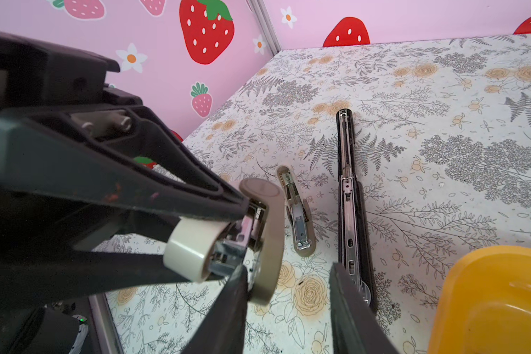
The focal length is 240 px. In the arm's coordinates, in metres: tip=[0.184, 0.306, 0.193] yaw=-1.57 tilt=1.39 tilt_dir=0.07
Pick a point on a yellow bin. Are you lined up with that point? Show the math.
Yellow bin: at (523, 300)
Where the gripper would land if lowered vertically: (286, 278)
Gap right in the picture ≈ 0.130 m
Gap up in the picture ≈ 0.030 m (measured parallel to the ground, though from here the point appears below the landing spot)
Picture right, in the arm's axes = (cos(yaw), sin(yaw)) = (cos(-1.57), sin(-1.57)) = (0.001, -1.000)
Picture up, in the arm's axes = (-sin(yaw), cos(yaw)) = (1.000, 0.001)
Move = gap right * picture right + gap up * picture up = 0.130 * (0.001, -1.000) + 0.030 * (1.000, 0.001) = (0.030, -0.130) m
New position = tip + move = (0.184, 0.306) + (0.030, -0.130) = (0.214, 0.176) m
Distance to move = sqrt(0.030^2 + (-0.130)^2) = 0.133 m
Lined up (within 0.02 m)? 0.133 >= 0.02, so no
